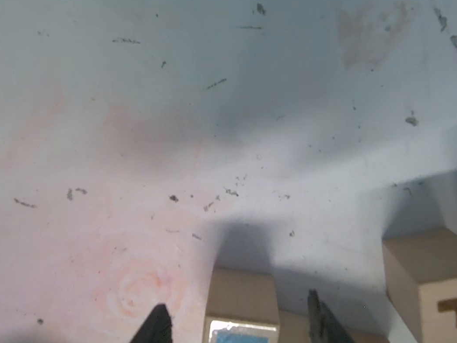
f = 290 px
**If the jaws kept going straight ahead, would they pass within 1 cm of the light-wood letter block at pixel (242, 306)?
A. No
B. Yes**
A. No

**Tell me how much farther the gripper must advance to line up with the small light-wood cube at pixel (443, 278). (Unit: centimeters)**
1.5 cm

**Which way is the small light-wood cube at pixel (443, 278) from the gripper, left or right?
A. right
B. left**
A. right

**Given the gripper's current pointing direction, how far ahead of the fingertips is the light-wood letter block at pixel (242, 306)?
A. 2.9 cm
B. 1.8 cm**
B. 1.8 cm

